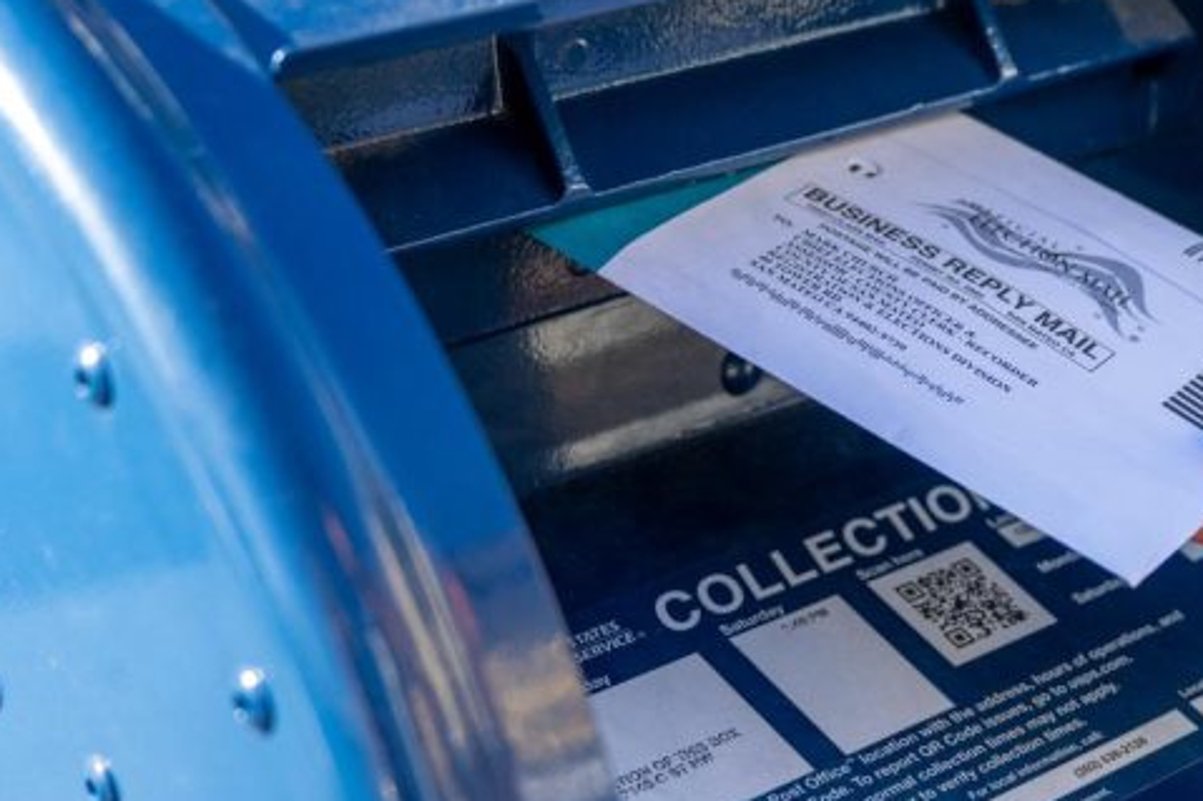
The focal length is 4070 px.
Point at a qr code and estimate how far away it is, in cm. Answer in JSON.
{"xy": [960, 603], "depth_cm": 114.0}
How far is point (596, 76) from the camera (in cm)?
107.5
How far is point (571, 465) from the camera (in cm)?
114.9
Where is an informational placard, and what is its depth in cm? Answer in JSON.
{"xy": [890, 684], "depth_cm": 110.6}
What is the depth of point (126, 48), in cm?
89.1
